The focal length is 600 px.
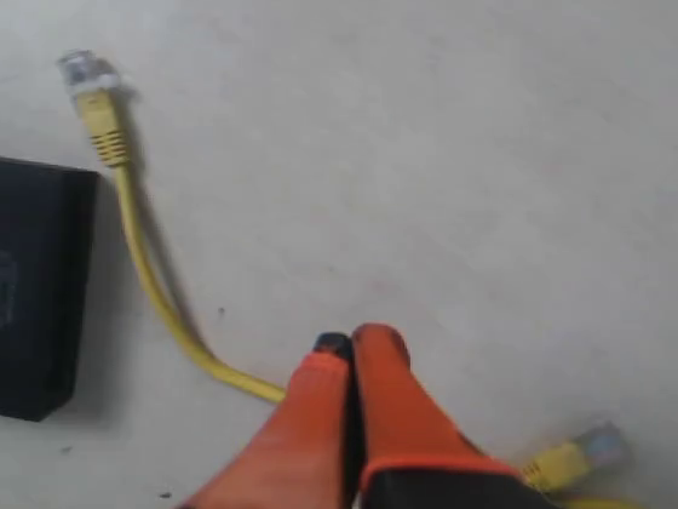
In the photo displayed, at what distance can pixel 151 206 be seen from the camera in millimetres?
223

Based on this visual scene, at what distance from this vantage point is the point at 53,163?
0.733 ft

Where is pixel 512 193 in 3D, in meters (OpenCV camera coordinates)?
(0.063, -0.022, 0.214)

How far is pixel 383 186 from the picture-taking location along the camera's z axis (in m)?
0.22

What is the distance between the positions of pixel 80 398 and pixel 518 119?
19.2 cm

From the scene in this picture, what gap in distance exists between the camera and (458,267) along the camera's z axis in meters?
0.22

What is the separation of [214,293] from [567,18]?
16.2 cm

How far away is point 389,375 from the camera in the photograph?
97 mm

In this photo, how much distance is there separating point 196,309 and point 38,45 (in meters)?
0.11

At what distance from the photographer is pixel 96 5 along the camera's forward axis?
21.9 cm

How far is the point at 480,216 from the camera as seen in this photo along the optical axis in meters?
0.21

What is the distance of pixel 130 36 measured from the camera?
8.62 inches

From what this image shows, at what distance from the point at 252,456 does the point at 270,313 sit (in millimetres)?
147

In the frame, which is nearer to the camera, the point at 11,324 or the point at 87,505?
the point at 11,324

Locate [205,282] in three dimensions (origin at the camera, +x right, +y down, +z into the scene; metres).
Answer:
(-0.050, 0.010, 0.224)

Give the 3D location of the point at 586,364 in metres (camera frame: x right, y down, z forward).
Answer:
(0.089, 0.039, 0.216)

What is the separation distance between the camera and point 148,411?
230 millimetres

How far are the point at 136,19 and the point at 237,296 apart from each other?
10.9 centimetres

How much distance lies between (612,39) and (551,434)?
142mm
